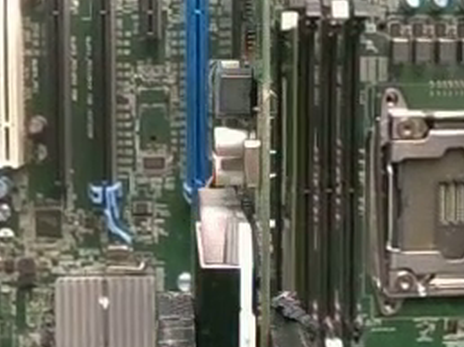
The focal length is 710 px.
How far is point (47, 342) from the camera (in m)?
0.318
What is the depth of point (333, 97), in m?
0.314
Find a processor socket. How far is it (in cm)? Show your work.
Position in the image: (452, 220)
Opposite edges: (451, 110), (451, 295)
Size in pixels = 295 − 110 = 185 px
Real size ≈ 8.4 cm
Depth = focal length × real size ÷ size in pixels = 710 × 8.4 ÷ 185 = 32.2 cm
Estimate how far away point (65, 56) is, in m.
0.307
